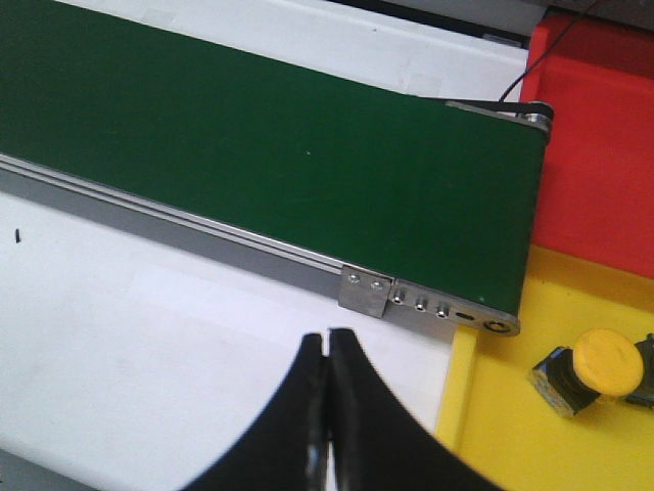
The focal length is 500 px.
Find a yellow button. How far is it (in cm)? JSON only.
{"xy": [607, 362], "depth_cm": 28.6}
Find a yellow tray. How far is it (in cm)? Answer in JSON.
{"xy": [496, 421], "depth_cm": 34.2}
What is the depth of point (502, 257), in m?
0.325
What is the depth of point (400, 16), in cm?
53.6
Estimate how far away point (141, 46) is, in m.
0.406
